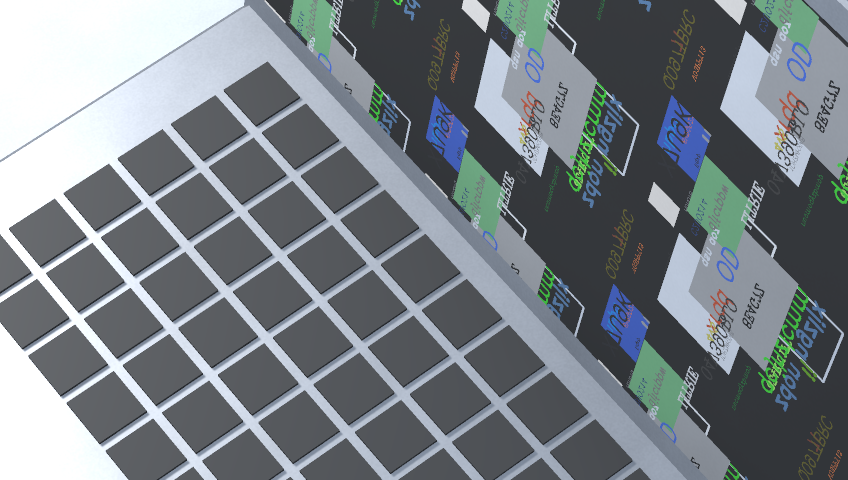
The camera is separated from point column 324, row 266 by 87.9 cm.
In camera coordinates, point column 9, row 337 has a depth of 87.1 cm.
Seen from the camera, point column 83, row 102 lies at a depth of 92.5 cm.
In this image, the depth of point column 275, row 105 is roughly 90.7 cm.
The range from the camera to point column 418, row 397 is 85.7 cm.
